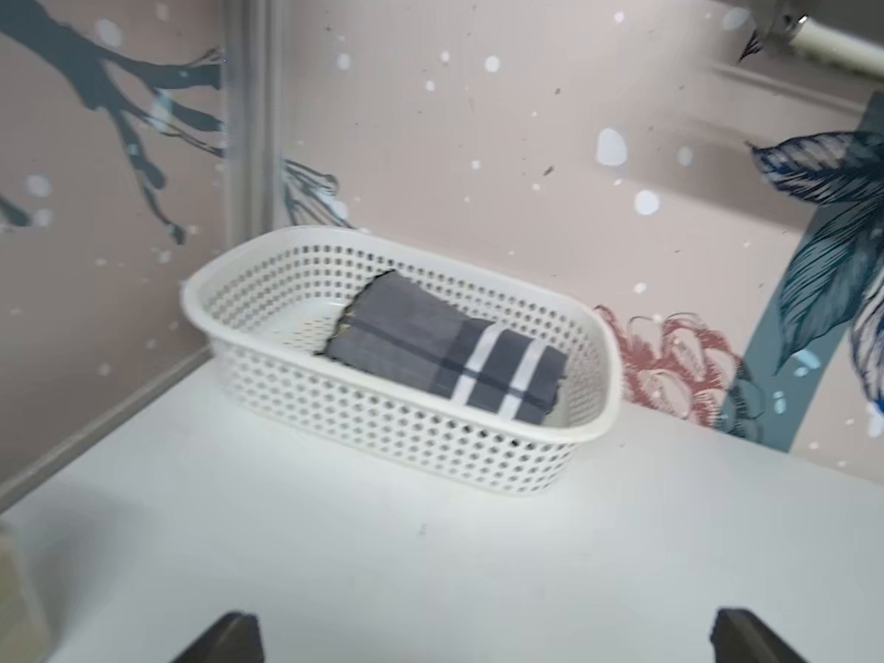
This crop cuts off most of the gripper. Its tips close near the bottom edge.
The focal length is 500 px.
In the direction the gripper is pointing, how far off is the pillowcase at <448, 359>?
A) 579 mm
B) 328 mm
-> B
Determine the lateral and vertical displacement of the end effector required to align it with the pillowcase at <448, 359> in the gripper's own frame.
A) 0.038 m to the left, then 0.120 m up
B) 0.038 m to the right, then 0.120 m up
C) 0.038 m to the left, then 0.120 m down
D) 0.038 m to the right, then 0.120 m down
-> C
